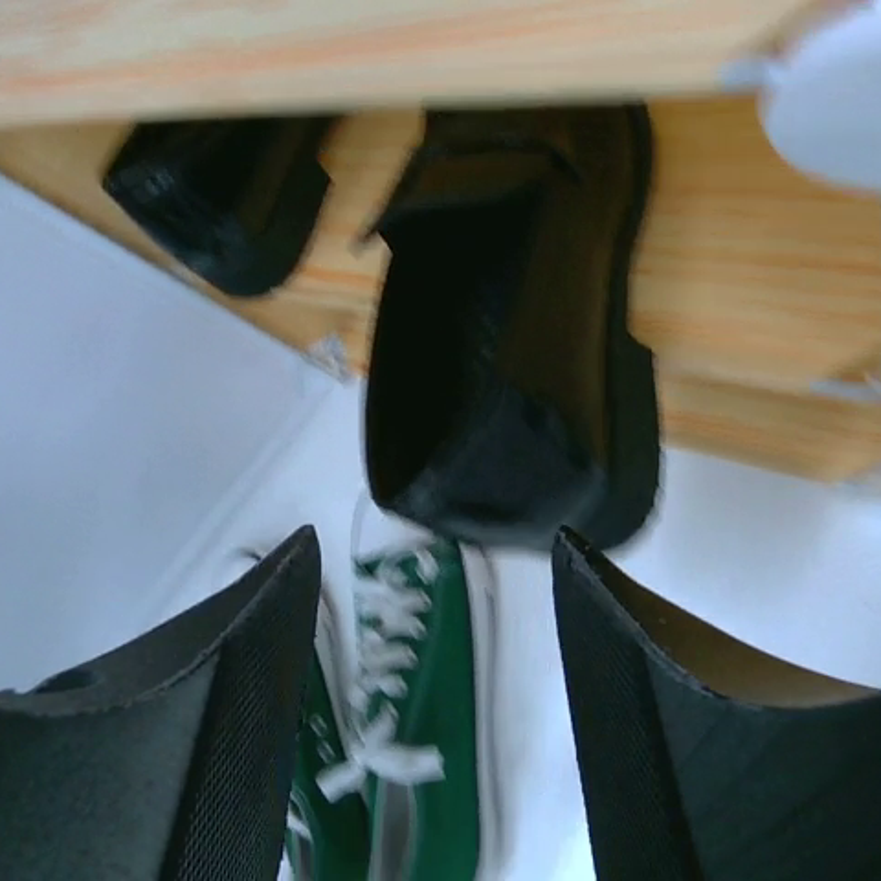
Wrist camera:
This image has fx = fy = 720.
[request] quick depth q: does the green sneaker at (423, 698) need to go farther from the cam or closer to the cam to get to the black shoe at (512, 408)?
[A] closer
[B] farther
[reply] [A]
[request] If the robot moves its gripper to the left, does the gripper head toward the black shoe?
[A] Yes
[B] No
[reply] [B]
[request] Which way, up or down in the image, would the green sneaker have to slide to end up at the black shoe?
[A] up
[B] down
[reply] [A]
